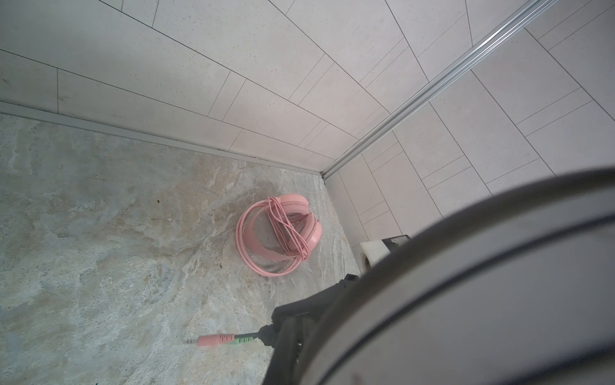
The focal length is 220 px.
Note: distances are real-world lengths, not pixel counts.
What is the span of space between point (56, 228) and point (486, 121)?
960mm

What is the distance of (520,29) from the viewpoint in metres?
0.559

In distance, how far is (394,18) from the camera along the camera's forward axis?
0.452m

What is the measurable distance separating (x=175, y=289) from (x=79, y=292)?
12.0 centimetres

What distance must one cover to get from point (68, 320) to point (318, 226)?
45.7 centimetres

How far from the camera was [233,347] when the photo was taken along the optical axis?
1.268 feet

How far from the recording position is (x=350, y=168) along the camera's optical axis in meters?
0.890

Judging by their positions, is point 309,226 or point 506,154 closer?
point 309,226

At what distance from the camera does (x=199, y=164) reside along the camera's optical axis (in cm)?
51.6

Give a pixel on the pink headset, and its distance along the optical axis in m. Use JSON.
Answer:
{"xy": [312, 233], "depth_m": 0.538}

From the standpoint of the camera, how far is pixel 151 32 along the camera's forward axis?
33.7 centimetres

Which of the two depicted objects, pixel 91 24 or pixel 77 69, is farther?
pixel 77 69

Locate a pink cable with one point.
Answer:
(286, 229)

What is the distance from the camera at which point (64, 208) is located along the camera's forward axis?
319 millimetres

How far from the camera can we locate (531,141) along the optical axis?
0.547m

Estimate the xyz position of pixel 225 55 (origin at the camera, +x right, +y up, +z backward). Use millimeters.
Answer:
(-134, 262, -405)

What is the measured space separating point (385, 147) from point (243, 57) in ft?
1.892

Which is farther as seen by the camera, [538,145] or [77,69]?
[538,145]

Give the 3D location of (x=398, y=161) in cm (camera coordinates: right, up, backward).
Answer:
(36.1, 14.4, -76.3)
